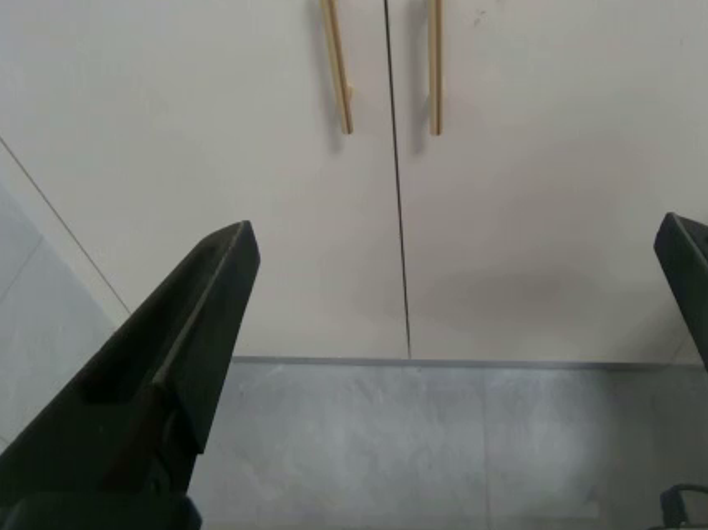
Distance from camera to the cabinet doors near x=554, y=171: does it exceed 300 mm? yep
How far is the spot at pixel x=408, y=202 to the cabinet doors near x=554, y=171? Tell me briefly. That's roughly 154 mm.
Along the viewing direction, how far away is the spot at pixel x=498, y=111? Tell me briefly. 479 mm or so.
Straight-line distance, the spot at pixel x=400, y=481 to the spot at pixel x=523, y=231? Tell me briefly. About 432 mm apart.
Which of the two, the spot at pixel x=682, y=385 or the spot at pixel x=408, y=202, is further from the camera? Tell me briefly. The spot at pixel x=682, y=385 is more distant.
